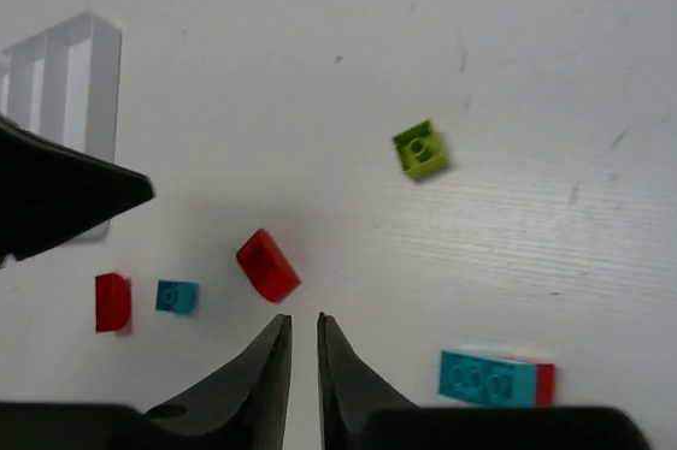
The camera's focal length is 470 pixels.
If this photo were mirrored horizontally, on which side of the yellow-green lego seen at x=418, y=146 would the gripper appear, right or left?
right

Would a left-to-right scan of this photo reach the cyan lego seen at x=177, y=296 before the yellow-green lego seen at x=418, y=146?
yes

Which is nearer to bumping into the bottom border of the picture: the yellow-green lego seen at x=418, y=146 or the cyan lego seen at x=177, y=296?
the cyan lego

